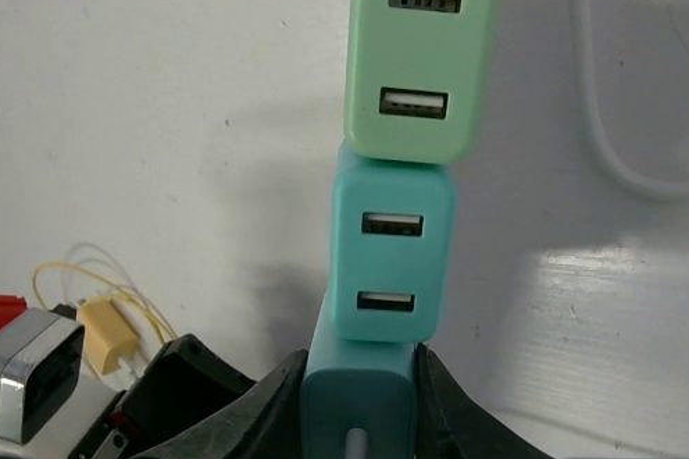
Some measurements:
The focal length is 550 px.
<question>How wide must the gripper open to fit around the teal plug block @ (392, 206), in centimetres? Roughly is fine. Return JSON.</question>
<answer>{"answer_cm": 2}</answer>
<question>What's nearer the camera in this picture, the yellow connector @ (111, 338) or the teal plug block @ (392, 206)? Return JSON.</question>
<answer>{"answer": "teal plug block"}</answer>
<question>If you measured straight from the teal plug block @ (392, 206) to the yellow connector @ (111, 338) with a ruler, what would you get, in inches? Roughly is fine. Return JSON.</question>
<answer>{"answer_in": 15}</answer>
